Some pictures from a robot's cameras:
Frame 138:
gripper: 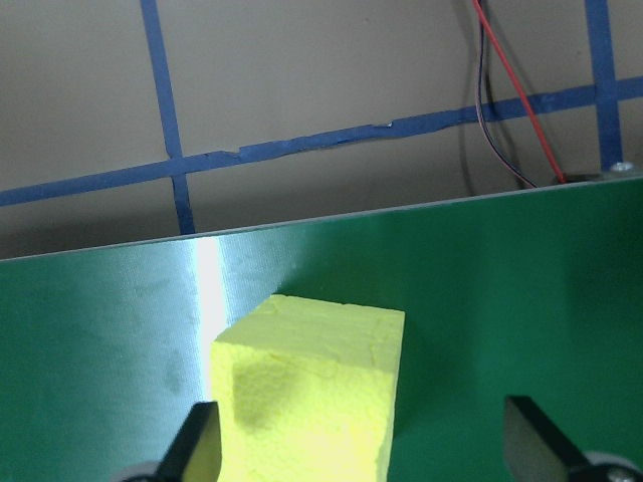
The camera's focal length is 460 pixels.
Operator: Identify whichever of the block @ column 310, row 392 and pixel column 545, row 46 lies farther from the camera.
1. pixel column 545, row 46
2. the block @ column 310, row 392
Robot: 1
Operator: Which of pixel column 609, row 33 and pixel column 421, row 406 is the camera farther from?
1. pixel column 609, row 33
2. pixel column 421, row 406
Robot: 1
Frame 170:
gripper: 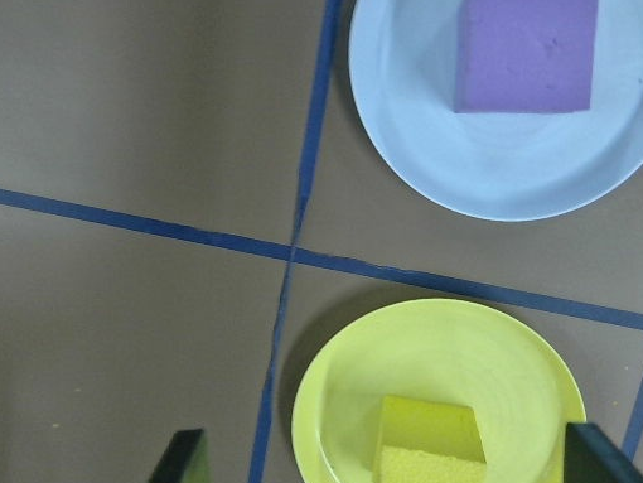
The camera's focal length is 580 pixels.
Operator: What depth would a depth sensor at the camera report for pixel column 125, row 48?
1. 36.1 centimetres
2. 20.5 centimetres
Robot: 1
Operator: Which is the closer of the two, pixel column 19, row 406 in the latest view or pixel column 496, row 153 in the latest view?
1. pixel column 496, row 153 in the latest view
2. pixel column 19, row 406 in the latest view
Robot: 1
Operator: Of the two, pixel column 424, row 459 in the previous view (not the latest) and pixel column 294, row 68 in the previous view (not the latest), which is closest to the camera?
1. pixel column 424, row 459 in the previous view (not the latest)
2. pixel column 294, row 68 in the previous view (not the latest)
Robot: 1
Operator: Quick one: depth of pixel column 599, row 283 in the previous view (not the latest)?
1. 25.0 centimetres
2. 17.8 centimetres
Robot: 2
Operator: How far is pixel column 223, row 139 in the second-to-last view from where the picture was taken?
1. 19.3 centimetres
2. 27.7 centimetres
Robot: 2
